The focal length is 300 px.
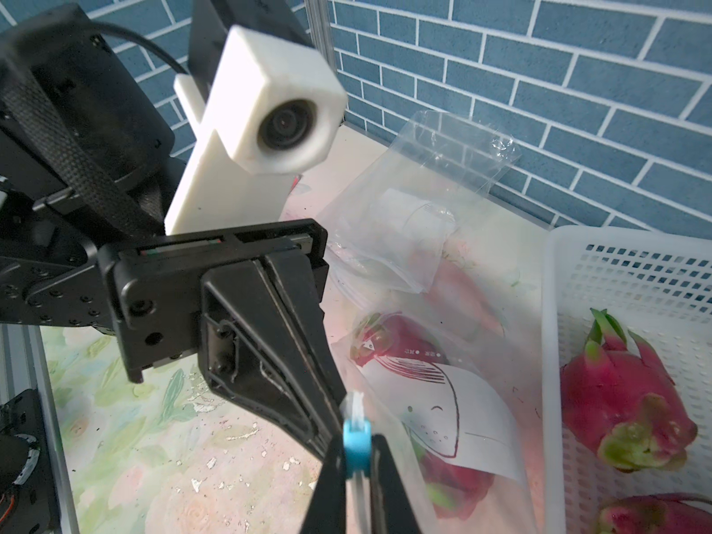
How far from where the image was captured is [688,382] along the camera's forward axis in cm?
34.0

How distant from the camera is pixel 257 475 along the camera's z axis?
33.5cm

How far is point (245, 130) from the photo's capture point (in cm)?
8.7

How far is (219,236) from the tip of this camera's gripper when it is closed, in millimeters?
96

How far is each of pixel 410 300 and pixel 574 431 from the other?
0.745ft

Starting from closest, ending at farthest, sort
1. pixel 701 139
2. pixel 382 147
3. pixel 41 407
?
pixel 701 139 < pixel 41 407 < pixel 382 147

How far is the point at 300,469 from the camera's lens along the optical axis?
335 millimetres

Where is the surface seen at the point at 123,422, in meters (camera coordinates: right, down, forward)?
(-0.306, 0.192, 0.384)

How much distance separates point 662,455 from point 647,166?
1.020 feet

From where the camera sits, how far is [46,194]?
0.426 feet

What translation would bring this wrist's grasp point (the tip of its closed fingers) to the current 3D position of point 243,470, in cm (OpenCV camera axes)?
(-13.0, 16.7, 24.6)

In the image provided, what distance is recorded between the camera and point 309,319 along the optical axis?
0.118m

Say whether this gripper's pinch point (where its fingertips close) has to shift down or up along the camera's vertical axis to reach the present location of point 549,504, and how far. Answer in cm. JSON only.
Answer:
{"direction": "down", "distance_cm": 10.6}

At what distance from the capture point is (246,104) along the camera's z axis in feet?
0.276

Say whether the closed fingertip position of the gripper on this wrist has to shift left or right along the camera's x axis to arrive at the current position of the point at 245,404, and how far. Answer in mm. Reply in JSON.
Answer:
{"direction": "left", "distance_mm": 51}

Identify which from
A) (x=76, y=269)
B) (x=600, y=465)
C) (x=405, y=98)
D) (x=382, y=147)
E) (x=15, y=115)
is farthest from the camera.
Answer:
(x=382, y=147)

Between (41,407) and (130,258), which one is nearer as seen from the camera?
(130,258)

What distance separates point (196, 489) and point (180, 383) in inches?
5.09

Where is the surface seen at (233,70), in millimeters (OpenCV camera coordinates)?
(-35, -52, 86)

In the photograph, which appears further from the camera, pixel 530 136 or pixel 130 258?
pixel 530 136

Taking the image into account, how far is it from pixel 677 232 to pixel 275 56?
1.745 feet

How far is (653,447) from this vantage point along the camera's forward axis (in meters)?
0.239

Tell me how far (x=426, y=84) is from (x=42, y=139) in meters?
0.556

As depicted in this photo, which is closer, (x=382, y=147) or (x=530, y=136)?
(x=530, y=136)

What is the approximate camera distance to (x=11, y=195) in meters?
0.134

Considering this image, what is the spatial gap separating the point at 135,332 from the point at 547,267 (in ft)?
1.177

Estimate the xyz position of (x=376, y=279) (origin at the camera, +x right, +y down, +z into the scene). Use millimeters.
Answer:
(33, 19, 472)
